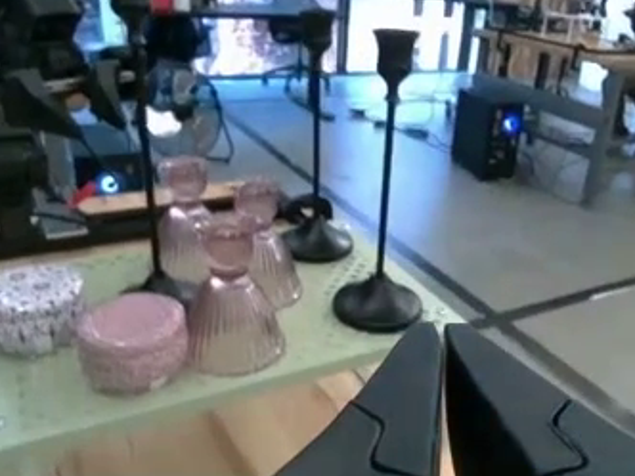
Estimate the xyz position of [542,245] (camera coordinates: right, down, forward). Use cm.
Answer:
(108.2, 3.6, 287.5)

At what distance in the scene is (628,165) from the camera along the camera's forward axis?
337.2 cm

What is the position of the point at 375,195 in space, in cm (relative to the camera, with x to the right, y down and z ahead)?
(33.2, -23.1, 342.4)

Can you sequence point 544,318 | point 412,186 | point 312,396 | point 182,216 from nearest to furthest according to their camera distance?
point 182,216 < point 312,396 < point 544,318 < point 412,186

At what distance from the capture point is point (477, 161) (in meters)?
3.695

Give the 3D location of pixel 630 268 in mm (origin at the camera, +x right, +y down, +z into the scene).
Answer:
(1429, 139, 2677)

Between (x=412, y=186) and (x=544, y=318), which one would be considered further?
(x=412, y=186)

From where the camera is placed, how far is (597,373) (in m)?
1.978

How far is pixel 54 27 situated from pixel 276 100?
15.349ft

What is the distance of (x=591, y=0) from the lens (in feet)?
11.956

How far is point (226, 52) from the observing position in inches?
202.56

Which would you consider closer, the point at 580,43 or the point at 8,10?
the point at 8,10

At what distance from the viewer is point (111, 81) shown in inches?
25.85

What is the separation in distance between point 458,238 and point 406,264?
0.406 metres

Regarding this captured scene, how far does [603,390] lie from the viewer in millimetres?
1895

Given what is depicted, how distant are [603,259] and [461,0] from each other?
2.551 m

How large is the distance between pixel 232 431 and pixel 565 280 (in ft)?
7.648

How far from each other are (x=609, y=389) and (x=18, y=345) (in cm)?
192.4

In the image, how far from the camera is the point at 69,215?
0.890 m

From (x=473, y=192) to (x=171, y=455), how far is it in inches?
124.95

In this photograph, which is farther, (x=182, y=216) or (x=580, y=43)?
(x=580, y=43)

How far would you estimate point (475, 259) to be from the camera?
108.02 inches

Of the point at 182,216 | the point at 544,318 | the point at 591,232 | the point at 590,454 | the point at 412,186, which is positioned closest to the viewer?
the point at 590,454
